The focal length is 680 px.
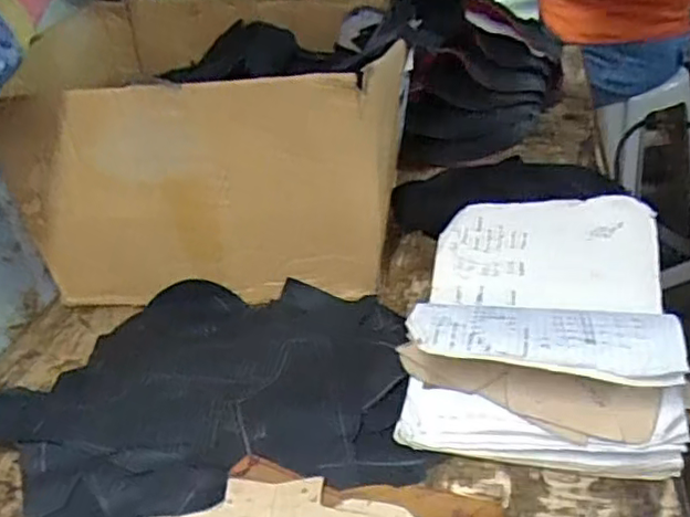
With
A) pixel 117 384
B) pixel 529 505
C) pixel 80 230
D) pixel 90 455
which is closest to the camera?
pixel 529 505

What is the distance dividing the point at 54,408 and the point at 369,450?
0.895 feet

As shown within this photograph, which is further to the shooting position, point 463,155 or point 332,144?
point 463,155

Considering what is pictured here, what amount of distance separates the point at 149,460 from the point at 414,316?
23.4 centimetres

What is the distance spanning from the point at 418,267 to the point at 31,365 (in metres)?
0.403

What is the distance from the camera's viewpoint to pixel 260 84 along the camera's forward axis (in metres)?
0.560

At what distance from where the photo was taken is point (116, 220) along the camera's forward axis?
65.2cm

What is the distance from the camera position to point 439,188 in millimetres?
763

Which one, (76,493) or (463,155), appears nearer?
(76,493)

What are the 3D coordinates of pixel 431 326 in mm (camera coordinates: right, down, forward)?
(66, 52, 518)

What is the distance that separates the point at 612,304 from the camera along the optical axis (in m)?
0.620

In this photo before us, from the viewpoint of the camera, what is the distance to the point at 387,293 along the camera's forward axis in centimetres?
69.1

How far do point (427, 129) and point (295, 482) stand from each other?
1.863ft

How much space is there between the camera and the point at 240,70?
2.303ft

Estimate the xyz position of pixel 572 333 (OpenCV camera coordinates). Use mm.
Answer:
(170, 56, 508)

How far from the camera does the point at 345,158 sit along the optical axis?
0.619 m

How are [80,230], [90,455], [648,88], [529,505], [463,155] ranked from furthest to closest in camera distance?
[648,88], [463,155], [80,230], [90,455], [529,505]

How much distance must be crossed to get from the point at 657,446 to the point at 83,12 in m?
0.785

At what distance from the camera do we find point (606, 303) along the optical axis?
62.0cm

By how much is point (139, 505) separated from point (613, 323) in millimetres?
380

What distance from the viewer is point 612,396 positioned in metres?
0.490

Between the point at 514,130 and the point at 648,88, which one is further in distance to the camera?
the point at 648,88

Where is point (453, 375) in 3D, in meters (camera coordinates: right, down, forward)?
(0.085, 0.091, 0.528)
